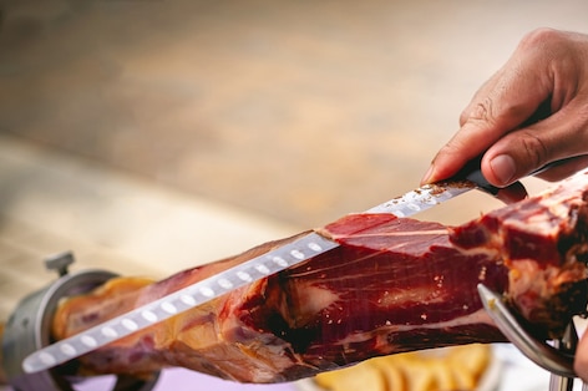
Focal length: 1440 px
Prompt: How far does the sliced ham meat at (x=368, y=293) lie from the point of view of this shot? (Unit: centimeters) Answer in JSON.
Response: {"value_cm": 88.2}

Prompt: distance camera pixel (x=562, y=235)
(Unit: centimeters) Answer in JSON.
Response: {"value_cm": 79.5}

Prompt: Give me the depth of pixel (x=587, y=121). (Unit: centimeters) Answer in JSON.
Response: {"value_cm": 97.0}

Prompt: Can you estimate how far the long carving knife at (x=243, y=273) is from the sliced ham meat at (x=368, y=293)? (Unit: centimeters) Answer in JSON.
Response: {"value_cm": 7.7}

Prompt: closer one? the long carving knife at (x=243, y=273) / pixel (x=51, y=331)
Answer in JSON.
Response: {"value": "long carving knife at (x=243, y=273)"}

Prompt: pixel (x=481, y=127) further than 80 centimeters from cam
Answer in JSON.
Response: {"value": true}

